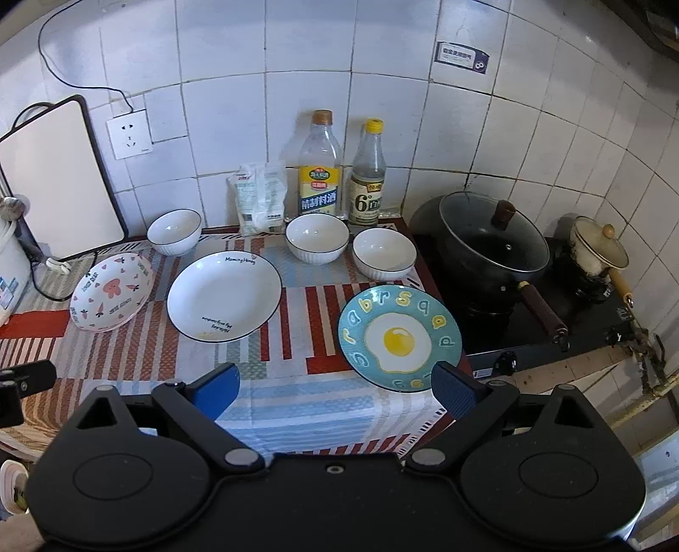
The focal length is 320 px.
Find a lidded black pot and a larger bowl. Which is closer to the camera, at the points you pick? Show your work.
Lidded black pot: pixel (495, 242), depth ≈ 51.4 cm
Larger bowl: pixel (317, 237), depth ≈ 61.3 cm
Compare the depths: 51.4 < 61.3
Closer: lidded black pot
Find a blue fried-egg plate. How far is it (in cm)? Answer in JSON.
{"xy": [399, 338], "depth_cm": 49.8}
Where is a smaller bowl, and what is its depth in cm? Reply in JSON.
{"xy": [384, 254], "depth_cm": 59.5}
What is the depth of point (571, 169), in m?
0.65
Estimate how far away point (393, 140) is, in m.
0.58
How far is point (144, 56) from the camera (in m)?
0.35
